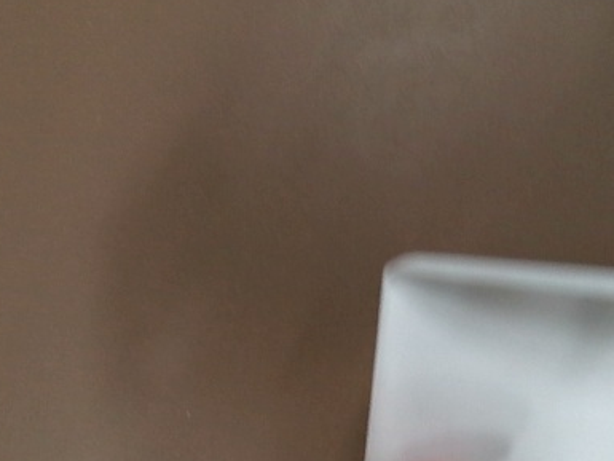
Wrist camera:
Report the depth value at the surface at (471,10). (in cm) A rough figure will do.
That's 36 centimetres.

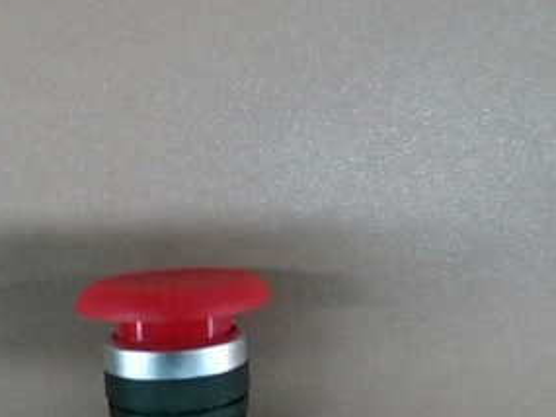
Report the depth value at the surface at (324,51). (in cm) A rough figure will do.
That's 17 centimetres.

